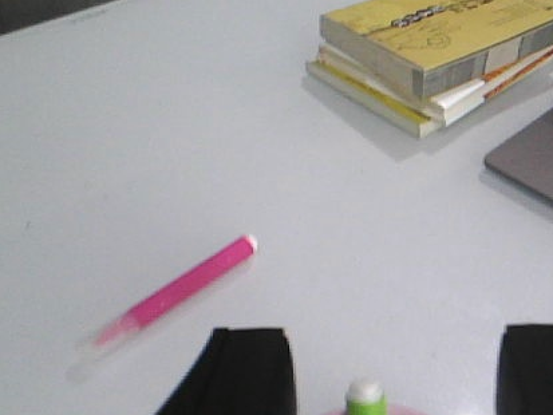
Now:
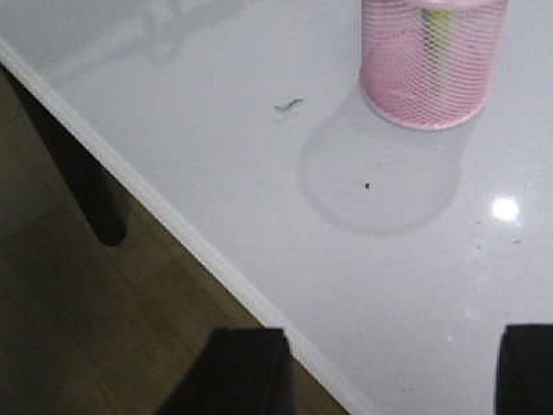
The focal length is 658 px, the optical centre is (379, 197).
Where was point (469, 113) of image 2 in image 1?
out of view
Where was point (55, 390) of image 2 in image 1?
out of view
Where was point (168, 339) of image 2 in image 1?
out of view
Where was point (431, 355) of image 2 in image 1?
out of view
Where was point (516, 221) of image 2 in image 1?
out of view
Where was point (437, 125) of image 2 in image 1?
out of view
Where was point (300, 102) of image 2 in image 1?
out of view
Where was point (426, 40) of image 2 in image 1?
out of view
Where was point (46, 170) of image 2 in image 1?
out of view
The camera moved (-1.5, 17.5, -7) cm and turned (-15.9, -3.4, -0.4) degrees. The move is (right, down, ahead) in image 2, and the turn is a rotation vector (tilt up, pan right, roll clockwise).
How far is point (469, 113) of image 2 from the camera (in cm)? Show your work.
Same point in image 1: out of view, so can't triangulate
Depth ~ 39.1 cm
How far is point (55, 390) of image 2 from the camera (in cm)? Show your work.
Same point in image 1: out of view, so can't triangulate
Depth ~ 109.6 cm
